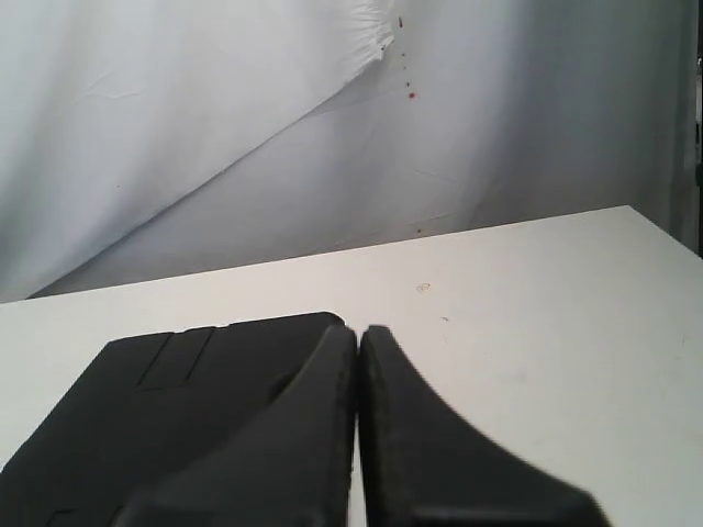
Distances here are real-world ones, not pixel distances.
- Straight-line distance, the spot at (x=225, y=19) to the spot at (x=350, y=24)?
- Roughly 18.4 centimetres.
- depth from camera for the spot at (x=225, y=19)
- Roughly 79.8 centimetres.
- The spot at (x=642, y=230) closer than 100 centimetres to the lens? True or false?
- True.
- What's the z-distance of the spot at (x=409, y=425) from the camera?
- Roughly 7.5 centimetres.
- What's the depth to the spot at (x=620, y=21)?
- Roughly 82.2 centimetres.
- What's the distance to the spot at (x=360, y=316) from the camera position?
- Roughly 55.6 centimetres.
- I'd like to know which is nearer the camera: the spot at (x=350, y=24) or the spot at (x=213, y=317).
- The spot at (x=213, y=317).
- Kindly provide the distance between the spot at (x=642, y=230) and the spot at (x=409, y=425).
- Roughly 63.6 centimetres.
